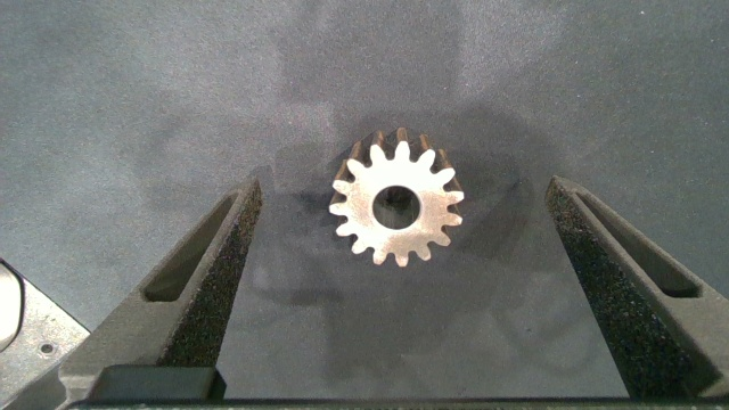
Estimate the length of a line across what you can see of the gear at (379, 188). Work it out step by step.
Actual size ~ 3.8 cm
Edges: (342, 166), (444, 226)
Size in pixels = sqrt((444 - 342)**2 + (226 - 166)**2) = 118 px
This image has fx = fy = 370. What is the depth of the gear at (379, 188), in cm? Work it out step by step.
Depth = focal length * actual size / size in pixels = 370 * 3.8 / 118 = 11.9 cm
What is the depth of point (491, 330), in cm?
16.1
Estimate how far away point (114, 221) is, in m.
0.152
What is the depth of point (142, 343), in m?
0.068
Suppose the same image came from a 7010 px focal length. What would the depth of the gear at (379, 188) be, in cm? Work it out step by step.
Depth = focal length * actual size / size in pixels = 7010 * 3.8 / 118 = 225.7 cm
